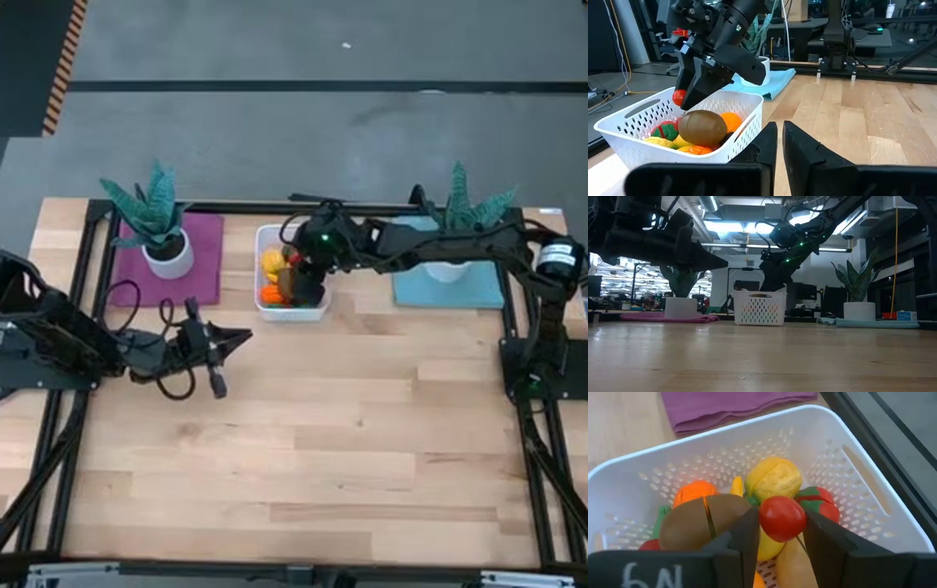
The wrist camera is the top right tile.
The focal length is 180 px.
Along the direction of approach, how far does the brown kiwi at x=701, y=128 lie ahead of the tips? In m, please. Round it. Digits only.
0.10
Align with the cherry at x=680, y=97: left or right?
left
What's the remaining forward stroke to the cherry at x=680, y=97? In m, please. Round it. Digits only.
0.14
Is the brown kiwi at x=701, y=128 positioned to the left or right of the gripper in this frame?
left
